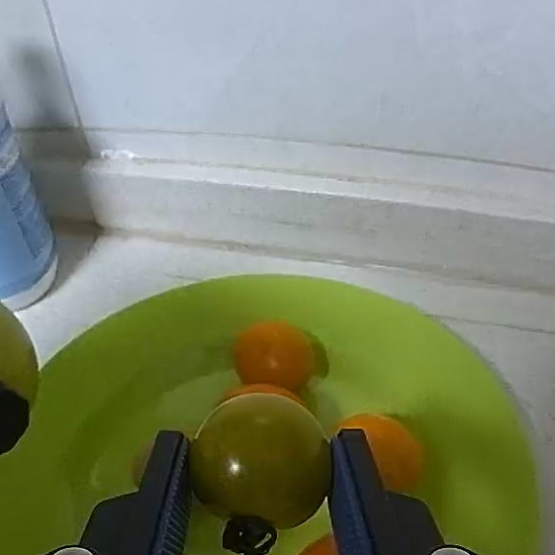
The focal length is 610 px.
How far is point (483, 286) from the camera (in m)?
0.302
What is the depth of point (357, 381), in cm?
25.7
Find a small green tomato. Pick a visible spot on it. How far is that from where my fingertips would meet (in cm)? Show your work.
Where the fingertips would meet: at (264, 451), depth ≈ 12.9 cm
Small green tomato: at (261, 459), depth ≈ 10.7 cm
Ahead = object depth − fingertip depth = 10.7 − 12.9 = -2.2 cm
Right of the fingertips ≈ -0.1 cm
Down from the fingertips ≈ -0.5 cm
Total distance = √(ahead² + right² + down²) = √((-2.2)² + (-0.1)² + (-0.5)²) = 2.3 cm
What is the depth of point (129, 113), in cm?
31.8
